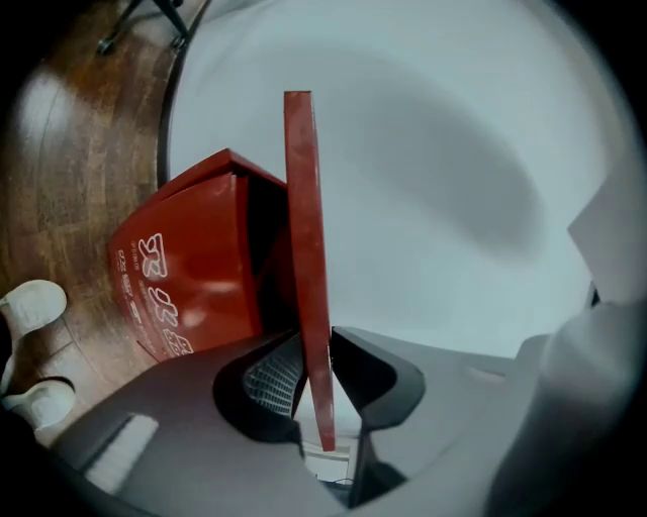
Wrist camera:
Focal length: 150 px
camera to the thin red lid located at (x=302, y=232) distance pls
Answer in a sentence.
The camera is separated from the thin red lid located at (x=302, y=232) by 87 millimetres.
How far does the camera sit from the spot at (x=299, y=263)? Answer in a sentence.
The z-distance from the camera to the spot at (x=299, y=263) is 91 millimetres.
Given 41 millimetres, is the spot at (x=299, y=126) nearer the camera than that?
no
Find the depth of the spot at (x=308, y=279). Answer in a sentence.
In camera coordinates, the spot at (x=308, y=279) has a depth of 93 millimetres.
